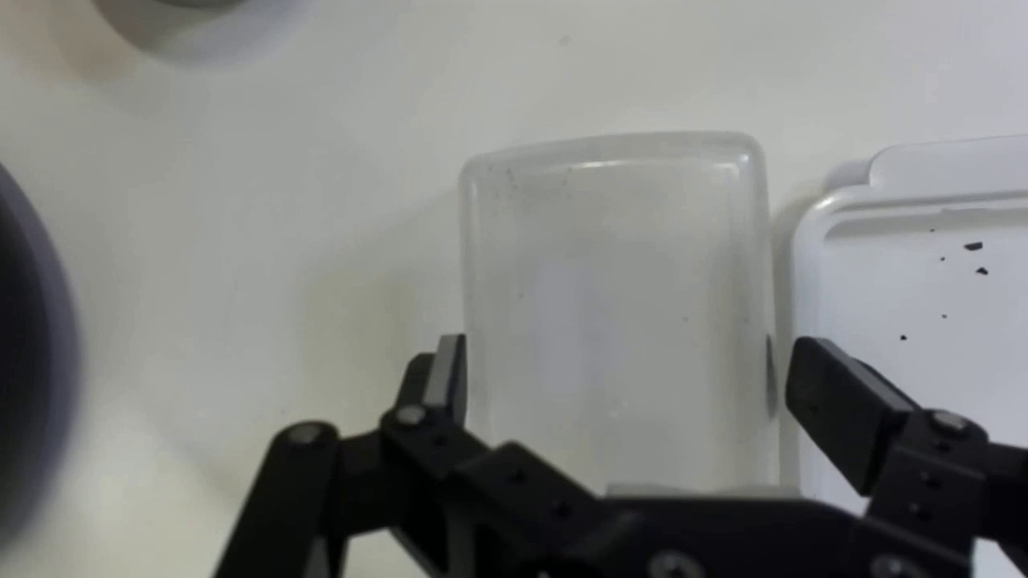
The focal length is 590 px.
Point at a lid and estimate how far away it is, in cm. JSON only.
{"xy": [610, 298], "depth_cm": 20.8}
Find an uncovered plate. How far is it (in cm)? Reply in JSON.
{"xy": [875, 265], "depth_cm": 19.2}
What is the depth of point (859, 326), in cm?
19.6
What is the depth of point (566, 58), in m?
0.211
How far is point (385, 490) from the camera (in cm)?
11.2
